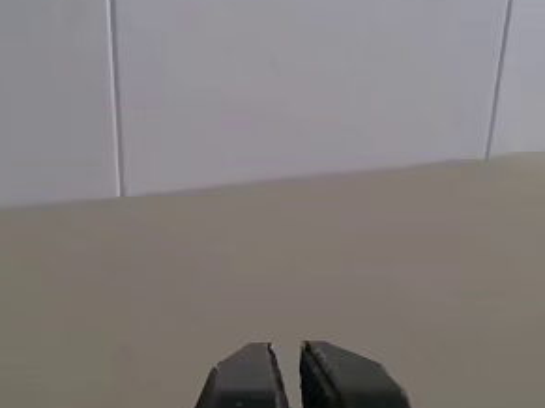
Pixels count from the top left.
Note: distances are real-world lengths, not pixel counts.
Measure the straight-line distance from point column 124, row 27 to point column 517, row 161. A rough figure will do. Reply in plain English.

About 44 cm.

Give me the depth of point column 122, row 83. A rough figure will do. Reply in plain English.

63 cm, roughly.

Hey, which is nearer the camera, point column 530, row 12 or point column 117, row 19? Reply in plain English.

Point column 117, row 19 is nearer.

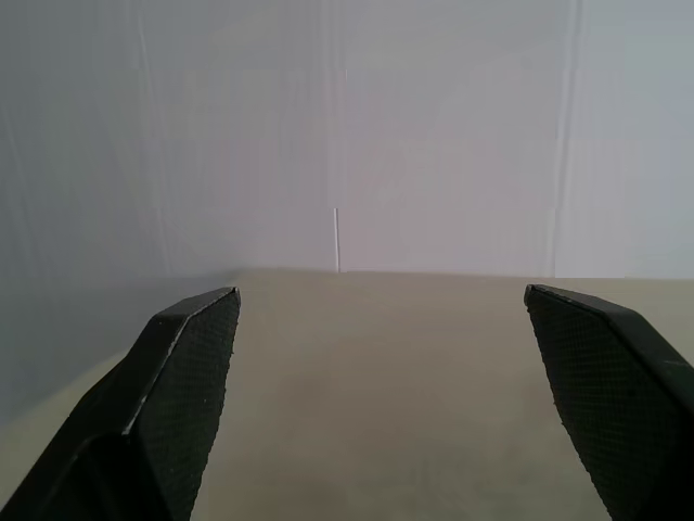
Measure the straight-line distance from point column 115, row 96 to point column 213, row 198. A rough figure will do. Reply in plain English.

About 26 cm.

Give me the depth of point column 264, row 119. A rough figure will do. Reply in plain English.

76 cm, roughly.

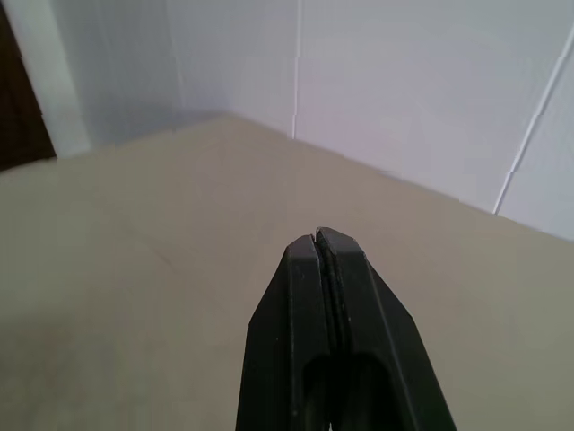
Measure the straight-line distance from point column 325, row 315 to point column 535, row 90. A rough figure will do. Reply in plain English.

About 49 cm.

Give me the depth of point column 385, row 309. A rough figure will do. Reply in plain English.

7 cm, roughly.

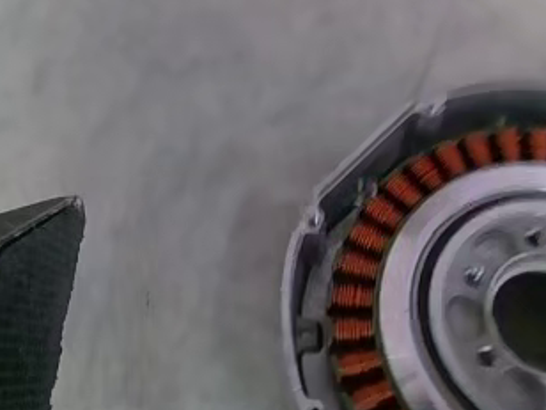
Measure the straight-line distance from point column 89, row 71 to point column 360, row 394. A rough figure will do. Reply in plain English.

About 10 cm.

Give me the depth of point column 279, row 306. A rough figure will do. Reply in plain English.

15 cm, roughly.

